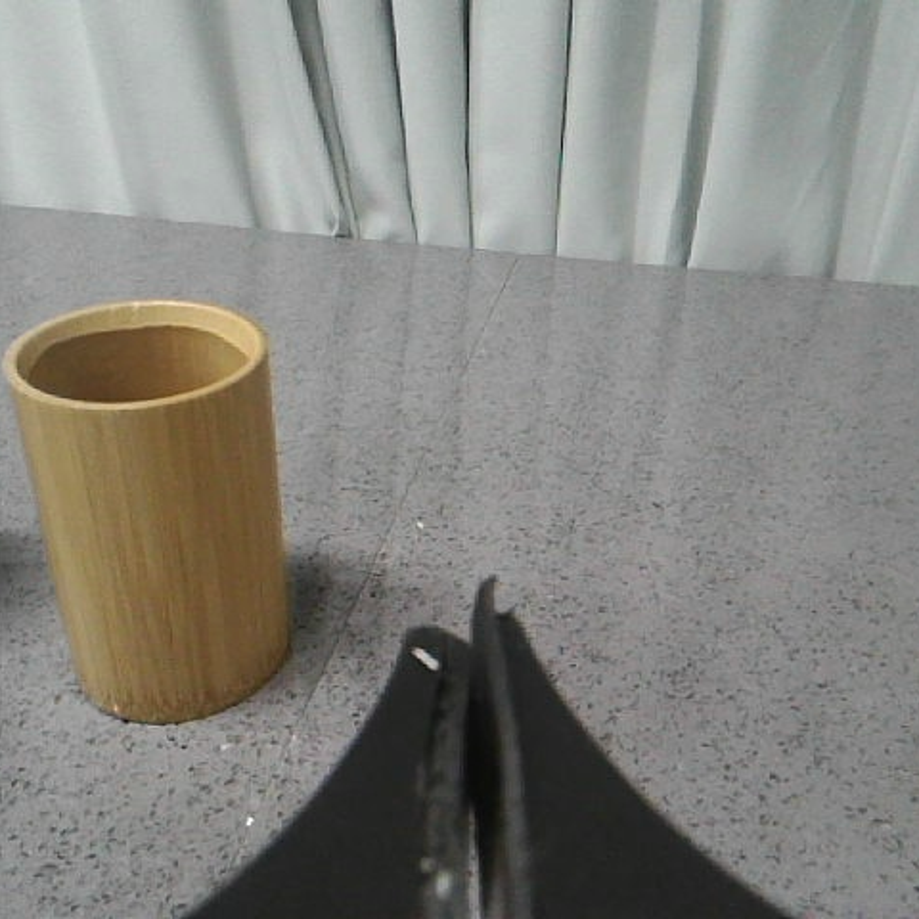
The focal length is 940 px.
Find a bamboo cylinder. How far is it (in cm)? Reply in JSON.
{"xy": [144, 412], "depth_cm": 27.9}
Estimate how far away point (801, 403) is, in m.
0.563
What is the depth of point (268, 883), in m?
0.065
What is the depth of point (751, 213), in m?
0.739
